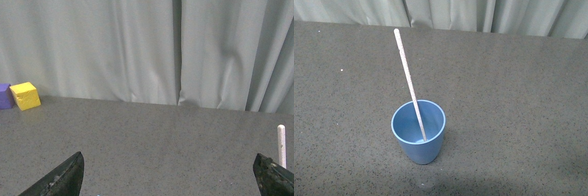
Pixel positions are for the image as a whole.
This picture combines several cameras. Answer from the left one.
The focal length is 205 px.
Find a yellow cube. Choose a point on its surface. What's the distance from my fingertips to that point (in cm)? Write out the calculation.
Where the fingertips would meet: pixel (169, 159), depth ≈ 10.2 cm
Yellow cube: pixel (25, 95), depth ≈ 60.4 cm
Ahead = object depth - fingertip depth = 60.4 - 10.2 = 50.2 cm
Right of the fingertips ≈ -37.8 cm
Down from the fingertips ≈ -9.8 cm
Straight-line distance = √(ahead² + right² + down²) = √(50.2² + (-37.8)² + (-9.8)²) = 63.6 cm
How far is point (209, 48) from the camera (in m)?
0.582
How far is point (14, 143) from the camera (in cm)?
49.7
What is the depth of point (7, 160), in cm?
45.0
